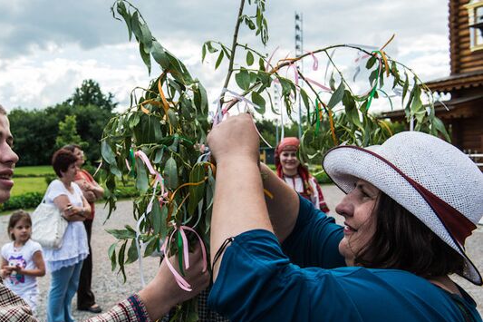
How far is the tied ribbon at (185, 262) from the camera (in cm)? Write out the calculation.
Endpoints: (185, 225), (185, 291)
Actual span ≈ 21.5 cm
Span in the image = 291 − 225 = 66 px
Focal length ≈ 480 px
Distance = focal length × actual span ÷ span in the image = 480 × 21.5 ÷ 66 = 156.4 cm
